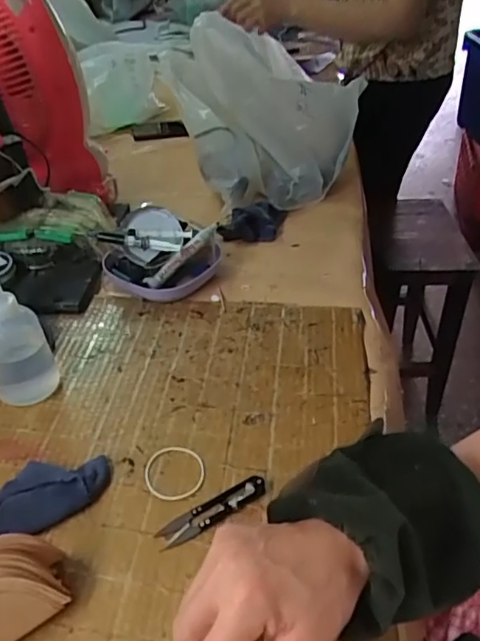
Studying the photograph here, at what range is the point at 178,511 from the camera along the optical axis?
0.494 meters

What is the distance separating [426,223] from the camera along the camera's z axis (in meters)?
1.397

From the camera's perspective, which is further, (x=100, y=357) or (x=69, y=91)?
(x=69, y=91)

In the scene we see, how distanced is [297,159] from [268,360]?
1.376ft

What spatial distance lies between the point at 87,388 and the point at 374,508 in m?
0.371

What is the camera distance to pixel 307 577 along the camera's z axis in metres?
0.308

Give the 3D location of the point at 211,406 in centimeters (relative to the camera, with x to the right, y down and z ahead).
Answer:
(-3.0, 8.9, 58.6)

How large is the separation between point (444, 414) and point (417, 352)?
0.252m

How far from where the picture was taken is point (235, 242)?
32.64 inches

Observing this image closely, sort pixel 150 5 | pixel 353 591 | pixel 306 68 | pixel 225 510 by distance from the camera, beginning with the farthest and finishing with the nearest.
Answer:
pixel 150 5 > pixel 306 68 > pixel 225 510 > pixel 353 591

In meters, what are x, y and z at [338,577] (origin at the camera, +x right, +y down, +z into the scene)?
(0.054, 0.142, 0.314)

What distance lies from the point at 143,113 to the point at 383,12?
0.566 metres

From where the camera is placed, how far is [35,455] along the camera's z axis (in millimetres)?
537

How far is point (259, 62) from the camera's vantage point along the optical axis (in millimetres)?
909

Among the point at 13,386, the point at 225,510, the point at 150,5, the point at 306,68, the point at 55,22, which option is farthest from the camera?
the point at 150,5

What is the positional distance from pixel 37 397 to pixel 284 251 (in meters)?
0.401

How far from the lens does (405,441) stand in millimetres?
407

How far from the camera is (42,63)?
2.752ft

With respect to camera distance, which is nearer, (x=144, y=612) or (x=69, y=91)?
(x=144, y=612)

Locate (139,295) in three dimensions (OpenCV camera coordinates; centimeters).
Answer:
(-12.7, -3.2, 71.4)

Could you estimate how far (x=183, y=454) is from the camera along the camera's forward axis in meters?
0.542

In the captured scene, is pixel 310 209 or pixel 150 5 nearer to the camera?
pixel 310 209

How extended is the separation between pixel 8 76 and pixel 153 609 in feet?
2.450
